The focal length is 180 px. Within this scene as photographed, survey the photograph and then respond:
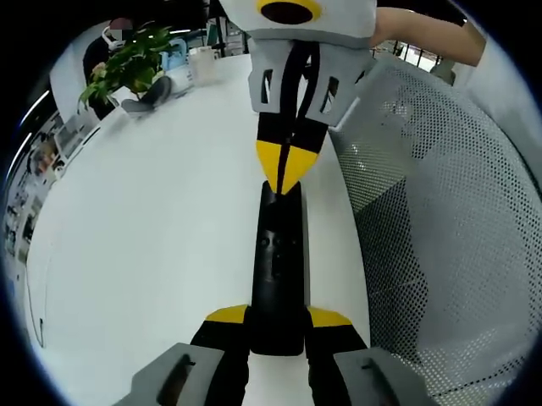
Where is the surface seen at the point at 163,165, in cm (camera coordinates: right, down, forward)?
(-17.2, -7.9, 20.9)

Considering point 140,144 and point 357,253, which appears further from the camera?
point 140,144

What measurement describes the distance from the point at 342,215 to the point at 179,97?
548mm

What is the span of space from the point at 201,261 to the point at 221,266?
2.0cm

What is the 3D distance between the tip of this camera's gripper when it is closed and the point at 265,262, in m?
0.022

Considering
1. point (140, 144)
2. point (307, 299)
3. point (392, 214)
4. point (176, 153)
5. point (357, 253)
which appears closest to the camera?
point (307, 299)

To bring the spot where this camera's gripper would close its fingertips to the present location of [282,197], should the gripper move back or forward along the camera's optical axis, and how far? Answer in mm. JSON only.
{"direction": "forward", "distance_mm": 25}

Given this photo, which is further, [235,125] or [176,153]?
[235,125]

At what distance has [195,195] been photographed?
0.179m

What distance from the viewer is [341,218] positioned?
16.6 centimetres

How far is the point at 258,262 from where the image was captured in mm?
128

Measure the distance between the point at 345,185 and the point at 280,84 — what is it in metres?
0.128

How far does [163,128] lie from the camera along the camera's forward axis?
10.76 inches

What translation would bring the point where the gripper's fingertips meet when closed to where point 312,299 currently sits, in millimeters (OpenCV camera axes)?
(27, 11, 5)

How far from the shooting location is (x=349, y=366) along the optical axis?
0.157 ft

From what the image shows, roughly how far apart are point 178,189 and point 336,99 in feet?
0.615

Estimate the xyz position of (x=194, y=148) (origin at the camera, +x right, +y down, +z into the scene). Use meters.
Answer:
(-0.128, -0.105, 0.225)

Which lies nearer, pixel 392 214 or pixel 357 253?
pixel 357 253

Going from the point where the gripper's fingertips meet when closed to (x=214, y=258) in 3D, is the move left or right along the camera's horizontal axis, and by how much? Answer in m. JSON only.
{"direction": "left", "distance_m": 0.055}

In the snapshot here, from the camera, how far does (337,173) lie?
0.646 feet

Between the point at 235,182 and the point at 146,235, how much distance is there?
11.8cm

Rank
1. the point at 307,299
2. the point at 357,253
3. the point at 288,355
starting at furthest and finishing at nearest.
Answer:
the point at 357,253 → the point at 307,299 → the point at 288,355

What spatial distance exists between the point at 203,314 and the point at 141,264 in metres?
0.088

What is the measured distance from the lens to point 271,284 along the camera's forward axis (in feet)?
0.380

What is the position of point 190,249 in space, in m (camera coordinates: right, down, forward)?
(-0.084, 0.028, 0.148)

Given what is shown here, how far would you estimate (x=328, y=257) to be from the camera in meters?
0.146

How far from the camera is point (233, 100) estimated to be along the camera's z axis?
1.037ft
